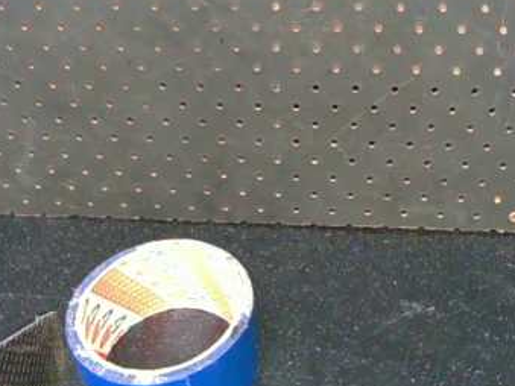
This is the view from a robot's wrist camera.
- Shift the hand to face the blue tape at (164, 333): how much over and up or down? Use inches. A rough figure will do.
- left by 3 inches and down by 6 inches
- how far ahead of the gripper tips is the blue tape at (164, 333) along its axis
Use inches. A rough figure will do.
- 5 inches
